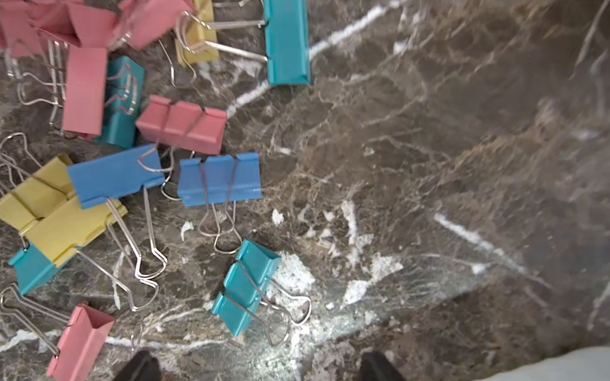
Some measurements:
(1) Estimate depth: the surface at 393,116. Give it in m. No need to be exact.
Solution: 0.21
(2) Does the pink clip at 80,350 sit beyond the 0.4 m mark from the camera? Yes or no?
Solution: No.
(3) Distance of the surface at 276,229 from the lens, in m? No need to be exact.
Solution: 0.21
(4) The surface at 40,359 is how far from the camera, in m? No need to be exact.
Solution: 0.19
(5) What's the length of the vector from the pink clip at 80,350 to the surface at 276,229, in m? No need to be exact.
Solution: 0.14
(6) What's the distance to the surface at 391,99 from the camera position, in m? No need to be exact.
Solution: 0.21
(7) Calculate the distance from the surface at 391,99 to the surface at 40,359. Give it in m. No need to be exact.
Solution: 0.29
